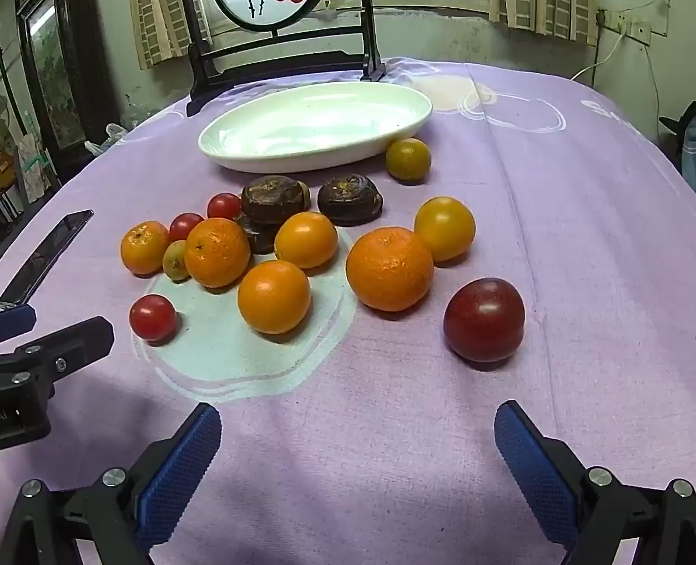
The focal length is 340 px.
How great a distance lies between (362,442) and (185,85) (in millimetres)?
1572

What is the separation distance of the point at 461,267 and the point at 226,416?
0.513ft

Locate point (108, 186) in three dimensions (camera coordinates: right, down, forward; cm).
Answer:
(-33.3, -14.0, 37.9)

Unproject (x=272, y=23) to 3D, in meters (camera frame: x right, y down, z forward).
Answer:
(-0.138, -0.466, 0.473)

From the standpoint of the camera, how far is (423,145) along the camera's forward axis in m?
0.261

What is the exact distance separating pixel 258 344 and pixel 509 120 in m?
0.376

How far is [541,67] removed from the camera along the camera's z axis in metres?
0.854

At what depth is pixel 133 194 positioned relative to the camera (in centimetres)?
34.1

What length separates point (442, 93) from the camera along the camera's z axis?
16.82 inches

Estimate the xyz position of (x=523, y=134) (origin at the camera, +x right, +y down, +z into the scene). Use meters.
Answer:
(0.194, -0.170, 0.323)

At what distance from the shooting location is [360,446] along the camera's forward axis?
134mm

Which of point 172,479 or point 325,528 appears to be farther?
point 325,528

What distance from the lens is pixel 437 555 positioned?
0.315ft

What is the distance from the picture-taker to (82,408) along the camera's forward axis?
156 mm

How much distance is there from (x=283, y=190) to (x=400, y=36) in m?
1.083

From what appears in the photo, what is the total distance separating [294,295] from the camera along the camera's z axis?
167 mm

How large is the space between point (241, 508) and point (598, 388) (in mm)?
178

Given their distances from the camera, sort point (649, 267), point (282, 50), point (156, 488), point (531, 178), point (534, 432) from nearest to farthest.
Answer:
point (156, 488) < point (534, 432) < point (649, 267) < point (531, 178) < point (282, 50)

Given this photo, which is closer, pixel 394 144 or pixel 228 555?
pixel 228 555

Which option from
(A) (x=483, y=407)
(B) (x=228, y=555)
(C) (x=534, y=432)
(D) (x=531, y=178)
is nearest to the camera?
(C) (x=534, y=432)

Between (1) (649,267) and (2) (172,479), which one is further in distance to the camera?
(1) (649,267)

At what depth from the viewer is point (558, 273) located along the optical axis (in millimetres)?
187

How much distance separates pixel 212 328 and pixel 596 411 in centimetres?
21.2
